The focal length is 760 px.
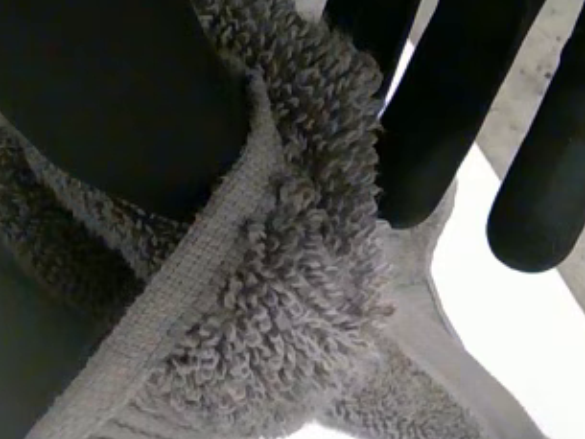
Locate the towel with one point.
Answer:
(269,311)

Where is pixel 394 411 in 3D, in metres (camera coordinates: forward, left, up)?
(0.276, -0.038, -0.071)

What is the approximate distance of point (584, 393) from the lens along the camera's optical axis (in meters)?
0.498

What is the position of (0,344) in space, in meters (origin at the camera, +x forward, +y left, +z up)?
(0.172, 0.067, -0.029)

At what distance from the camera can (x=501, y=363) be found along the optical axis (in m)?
0.403

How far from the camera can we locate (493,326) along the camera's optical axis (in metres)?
0.428

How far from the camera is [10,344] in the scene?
17.4 centimetres

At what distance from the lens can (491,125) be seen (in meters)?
0.636

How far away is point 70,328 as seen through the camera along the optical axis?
0.619 ft

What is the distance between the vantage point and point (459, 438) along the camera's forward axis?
0.305 metres

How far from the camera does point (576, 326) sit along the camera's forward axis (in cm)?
58.0
